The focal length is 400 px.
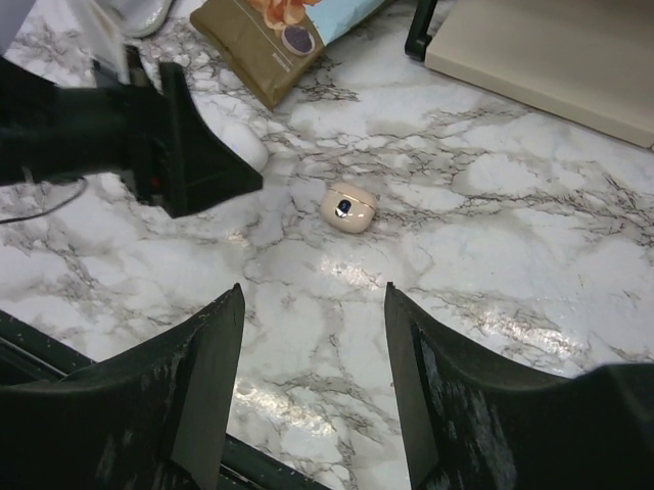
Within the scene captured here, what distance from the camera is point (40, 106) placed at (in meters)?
0.229

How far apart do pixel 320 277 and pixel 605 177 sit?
28.9 centimetres

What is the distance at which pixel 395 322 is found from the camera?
0.127 metres

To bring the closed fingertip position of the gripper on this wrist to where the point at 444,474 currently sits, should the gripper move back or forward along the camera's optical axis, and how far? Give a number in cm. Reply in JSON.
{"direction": "back", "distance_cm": 7.1}

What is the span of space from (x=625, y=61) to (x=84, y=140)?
45.8 centimetres

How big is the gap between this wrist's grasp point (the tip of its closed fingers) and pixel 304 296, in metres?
0.261

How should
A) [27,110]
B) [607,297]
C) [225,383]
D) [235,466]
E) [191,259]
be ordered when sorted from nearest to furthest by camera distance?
[225,383]
[27,110]
[607,297]
[235,466]
[191,259]

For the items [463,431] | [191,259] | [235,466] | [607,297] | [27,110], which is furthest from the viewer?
[191,259]

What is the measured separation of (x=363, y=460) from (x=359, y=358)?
0.089 meters

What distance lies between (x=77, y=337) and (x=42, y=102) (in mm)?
314

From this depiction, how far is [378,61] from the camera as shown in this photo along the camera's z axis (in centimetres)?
45.6

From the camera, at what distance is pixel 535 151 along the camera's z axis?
0.394m

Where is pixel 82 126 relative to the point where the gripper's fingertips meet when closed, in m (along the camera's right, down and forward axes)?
(-0.144, -0.093, 0.091)

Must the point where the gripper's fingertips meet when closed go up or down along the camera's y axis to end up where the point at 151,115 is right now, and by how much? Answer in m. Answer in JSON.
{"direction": "up", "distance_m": 0.101}

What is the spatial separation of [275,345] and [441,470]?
338 mm

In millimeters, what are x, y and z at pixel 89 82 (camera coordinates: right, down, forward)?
(-330, -227, 544)

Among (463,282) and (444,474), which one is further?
(463,282)

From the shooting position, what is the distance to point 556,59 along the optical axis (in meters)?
0.384

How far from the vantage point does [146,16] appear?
528 millimetres

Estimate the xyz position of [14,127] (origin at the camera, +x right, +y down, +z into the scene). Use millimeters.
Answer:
(-176, -67, 221)

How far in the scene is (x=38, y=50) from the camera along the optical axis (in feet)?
1.909

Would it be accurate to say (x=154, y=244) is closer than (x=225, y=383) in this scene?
No

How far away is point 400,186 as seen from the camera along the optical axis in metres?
0.415

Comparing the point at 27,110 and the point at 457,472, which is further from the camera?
the point at 27,110

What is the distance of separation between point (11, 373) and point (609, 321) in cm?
62.8

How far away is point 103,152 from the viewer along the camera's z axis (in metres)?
0.253

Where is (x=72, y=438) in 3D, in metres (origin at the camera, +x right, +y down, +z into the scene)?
(-0.035, 0.026, 0.053)
